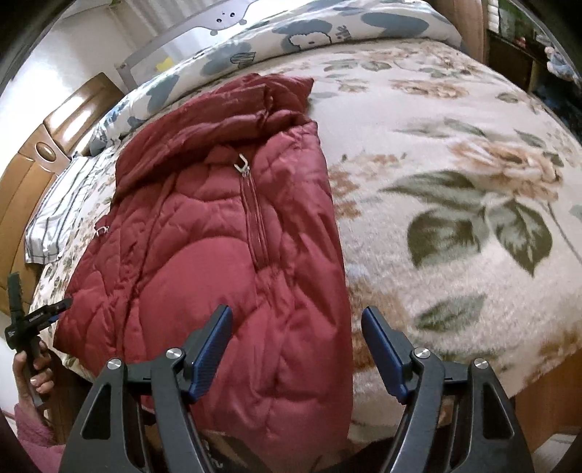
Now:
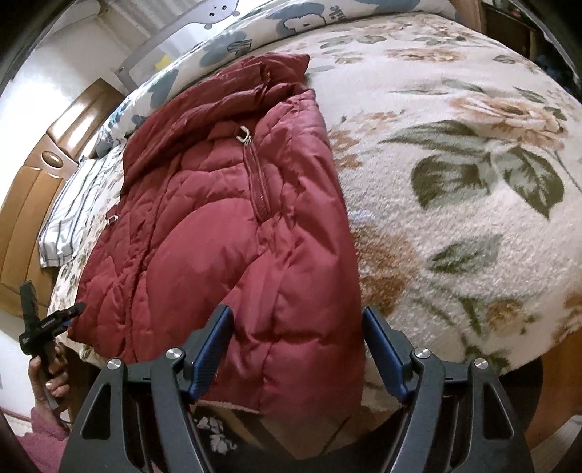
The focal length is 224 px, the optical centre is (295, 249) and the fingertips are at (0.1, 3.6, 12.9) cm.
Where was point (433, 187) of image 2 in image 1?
[426, 244]
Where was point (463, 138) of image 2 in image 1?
[460, 191]
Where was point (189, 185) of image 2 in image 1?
[184, 214]
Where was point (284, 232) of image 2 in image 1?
[285, 291]
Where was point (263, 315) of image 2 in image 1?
[265, 374]
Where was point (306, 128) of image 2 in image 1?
[309, 175]
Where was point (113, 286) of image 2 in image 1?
[103, 307]
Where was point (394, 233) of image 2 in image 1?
[386, 291]
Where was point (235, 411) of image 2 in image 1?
[226, 437]
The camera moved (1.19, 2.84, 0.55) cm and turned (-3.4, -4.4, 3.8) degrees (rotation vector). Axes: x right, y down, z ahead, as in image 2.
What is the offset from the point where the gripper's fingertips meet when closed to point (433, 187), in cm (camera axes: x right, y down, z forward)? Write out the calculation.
Same point in image 1: (426, 244)
Lens distortion: too large to triangulate
Depth by eye ~ 14.7 cm
Right of the camera ~ 10.8 cm
Down from the camera ~ -4.9 cm
Offset = (right, down, depth) - fingertips = (10.8, -4.9, 14.7) - (0.1, 3.6, 12.9) = (10.7, -8.5, 1.8) cm
Would closing now pinch that exact spot? no
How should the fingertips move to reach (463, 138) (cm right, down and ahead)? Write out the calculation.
Same point in image 1: (460, 191)
Lens distortion: too large to triangulate
Depth by eye ~ 15.1 cm
Right of the camera ~ 16.2 cm
Down from the camera ~ -10.7 cm
Offset = (right, down, depth) - fingertips = (16.2, -10.7, 15.1) - (0.1, 3.6, 12.9) = (16.1, -14.3, 2.2) cm
Would closing now pinch that exact spot? no
